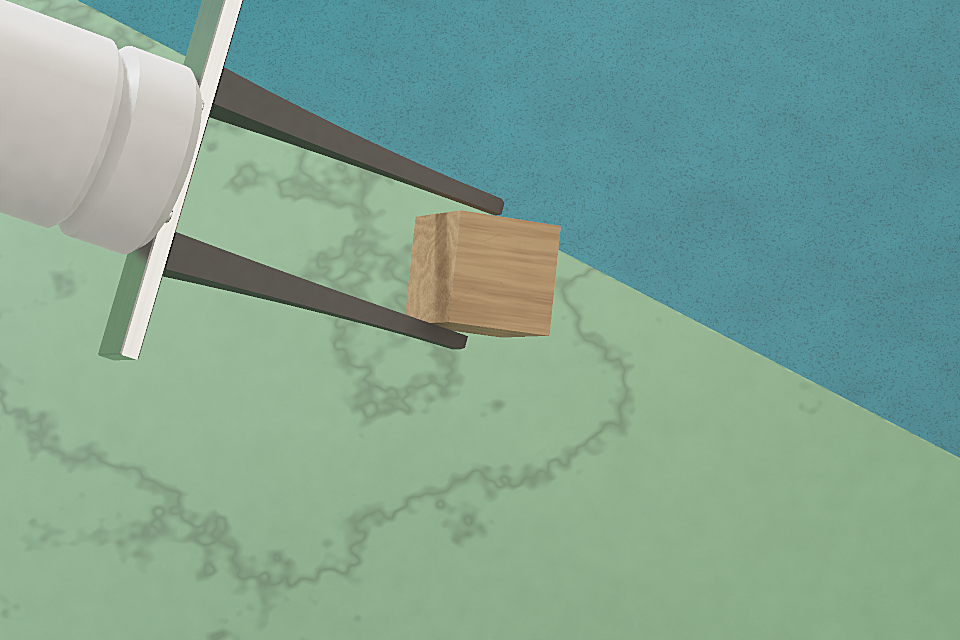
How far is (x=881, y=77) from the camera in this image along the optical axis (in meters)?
2.11

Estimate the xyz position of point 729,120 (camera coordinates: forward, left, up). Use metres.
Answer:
(2.094, -0.190, 0.152)

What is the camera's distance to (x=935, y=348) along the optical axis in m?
1.97

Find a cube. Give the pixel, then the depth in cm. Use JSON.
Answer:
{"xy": [483, 274], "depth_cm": 86.2}

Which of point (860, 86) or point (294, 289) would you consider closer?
point (294, 289)

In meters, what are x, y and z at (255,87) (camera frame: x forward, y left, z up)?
(0.840, 0.069, 0.071)

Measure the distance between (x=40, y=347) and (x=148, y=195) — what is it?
285 millimetres

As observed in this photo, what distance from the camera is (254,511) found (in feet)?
3.38

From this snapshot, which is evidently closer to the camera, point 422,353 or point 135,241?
point 135,241

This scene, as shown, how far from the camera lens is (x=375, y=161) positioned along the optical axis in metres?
0.86

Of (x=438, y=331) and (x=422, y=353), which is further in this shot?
(x=422, y=353)

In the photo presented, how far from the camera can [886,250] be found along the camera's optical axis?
2.02 meters

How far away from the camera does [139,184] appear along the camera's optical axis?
805 millimetres

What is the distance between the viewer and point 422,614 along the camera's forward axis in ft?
3.29

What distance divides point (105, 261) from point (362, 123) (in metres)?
1.01

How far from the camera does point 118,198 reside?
80.6 cm

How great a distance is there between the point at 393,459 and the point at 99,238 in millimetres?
249

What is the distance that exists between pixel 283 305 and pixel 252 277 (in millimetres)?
245
